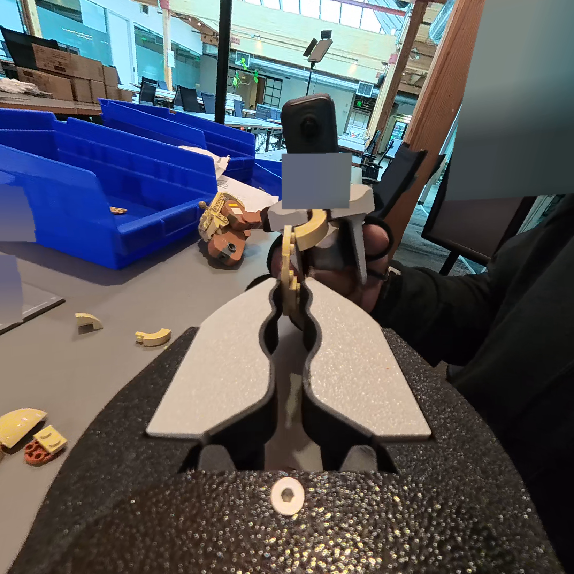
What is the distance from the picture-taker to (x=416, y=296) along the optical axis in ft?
0.970

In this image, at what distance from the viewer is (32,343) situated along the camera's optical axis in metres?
0.209

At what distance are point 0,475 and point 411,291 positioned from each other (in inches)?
12.97

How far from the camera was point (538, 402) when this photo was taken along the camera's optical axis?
0.581ft

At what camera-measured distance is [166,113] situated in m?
0.809

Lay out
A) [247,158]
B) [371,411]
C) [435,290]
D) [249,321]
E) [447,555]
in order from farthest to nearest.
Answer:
[247,158], [435,290], [249,321], [371,411], [447,555]

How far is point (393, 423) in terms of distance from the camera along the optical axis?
0.206 ft

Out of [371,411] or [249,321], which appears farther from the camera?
[249,321]

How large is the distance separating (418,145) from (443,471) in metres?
1.712

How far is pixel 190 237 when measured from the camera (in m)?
0.420

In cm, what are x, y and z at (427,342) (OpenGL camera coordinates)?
(15.6, -6.2, -30.4)

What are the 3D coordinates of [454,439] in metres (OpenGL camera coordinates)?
(0.037, -0.034, -0.059)

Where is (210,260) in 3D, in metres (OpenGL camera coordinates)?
(-0.100, 0.033, -0.374)

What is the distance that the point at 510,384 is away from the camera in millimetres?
205

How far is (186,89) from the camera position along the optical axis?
13.345 ft

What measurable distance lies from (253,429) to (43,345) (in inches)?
8.81

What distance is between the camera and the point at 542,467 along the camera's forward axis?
0.159 metres

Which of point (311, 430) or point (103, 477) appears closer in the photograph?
point (103, 477)

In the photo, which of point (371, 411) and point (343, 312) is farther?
point (343, 312)

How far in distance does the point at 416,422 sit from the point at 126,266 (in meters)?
0.338

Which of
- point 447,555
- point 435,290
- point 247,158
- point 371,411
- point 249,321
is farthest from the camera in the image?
point 247,158

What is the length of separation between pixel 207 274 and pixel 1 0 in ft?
23.869

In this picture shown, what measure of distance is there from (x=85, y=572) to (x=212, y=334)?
59 millimetres
